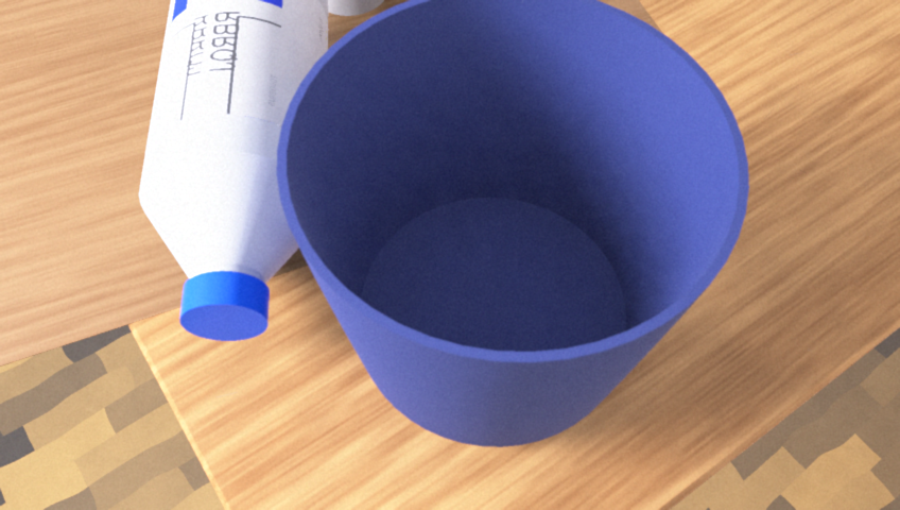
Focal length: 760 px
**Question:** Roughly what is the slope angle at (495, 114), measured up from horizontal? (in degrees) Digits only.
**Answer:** 84

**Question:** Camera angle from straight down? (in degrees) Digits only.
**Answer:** 30

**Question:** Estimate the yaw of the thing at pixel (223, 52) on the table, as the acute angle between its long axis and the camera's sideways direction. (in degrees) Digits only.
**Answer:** 86

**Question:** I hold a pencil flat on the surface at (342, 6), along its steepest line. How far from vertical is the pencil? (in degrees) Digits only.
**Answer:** 4

